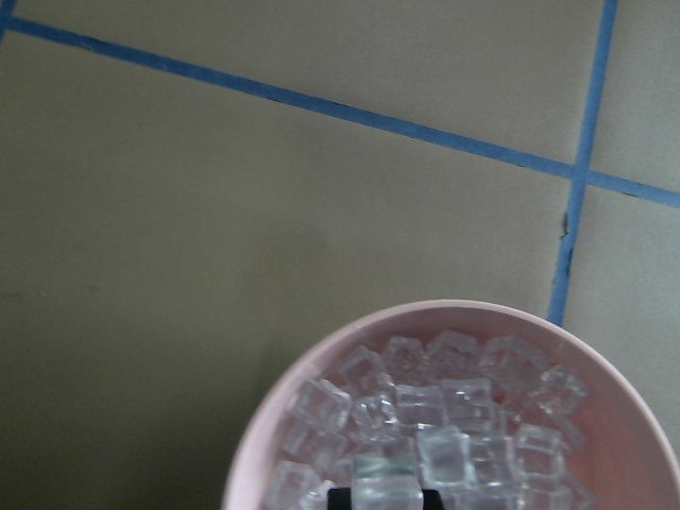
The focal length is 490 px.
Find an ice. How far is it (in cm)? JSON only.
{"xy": [402, 355], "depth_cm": 27.0}
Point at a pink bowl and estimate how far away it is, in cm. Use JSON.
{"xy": [627, 462], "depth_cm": 23.7}
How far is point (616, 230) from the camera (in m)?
0.332
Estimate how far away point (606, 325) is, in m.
0.323
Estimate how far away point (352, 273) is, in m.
0.319
